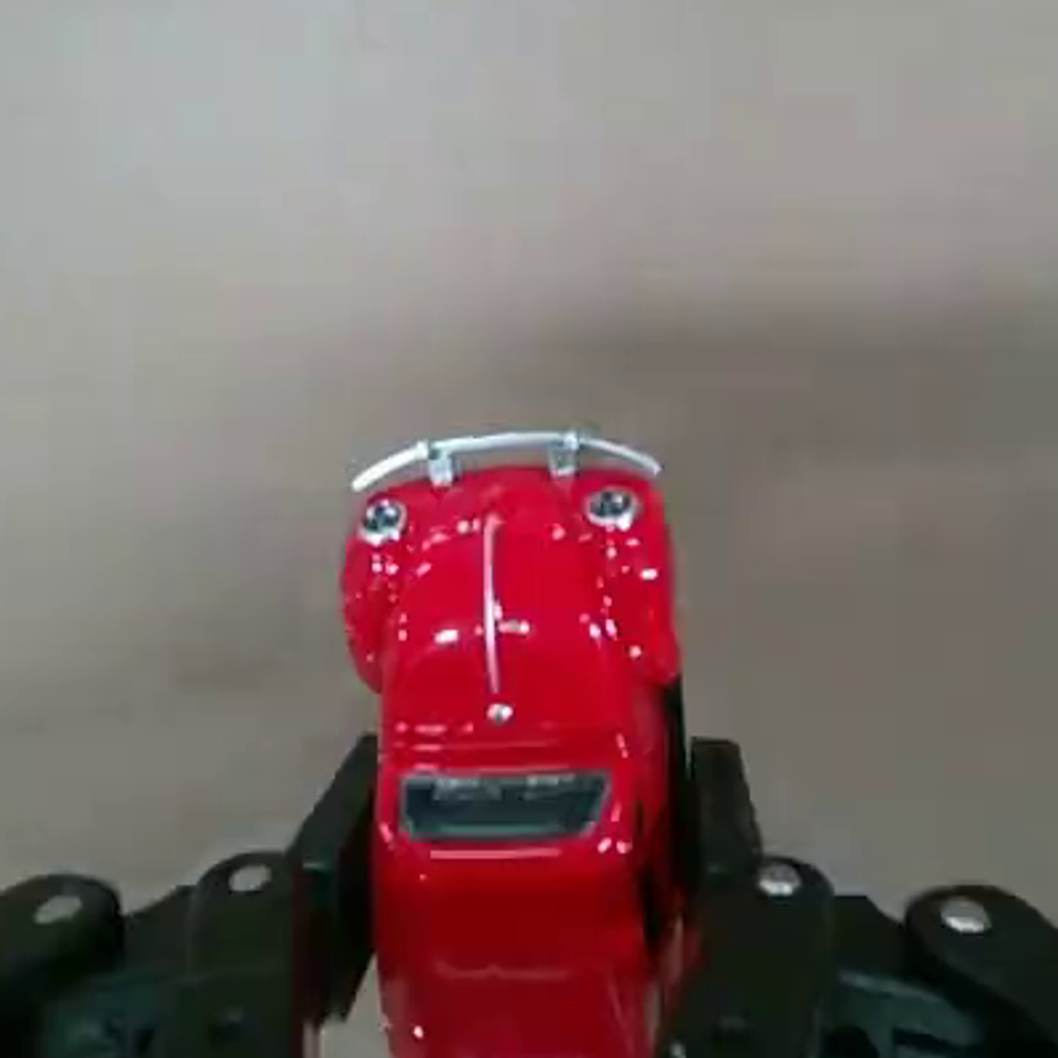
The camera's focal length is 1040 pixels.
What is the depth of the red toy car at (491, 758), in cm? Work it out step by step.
Physical span ≈ 3.9 cm
Edge pixels: (382, 767), (684, 744)
Span in the image = sqrt((684 - 382)^2 + (767 - 744)^2) = 303 px
Depth = focal length * physical span / span in the image = 1040 * 3.9 / 303 = 13.4 cm
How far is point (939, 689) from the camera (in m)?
0.240
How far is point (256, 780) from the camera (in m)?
0.249
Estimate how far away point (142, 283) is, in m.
0.221
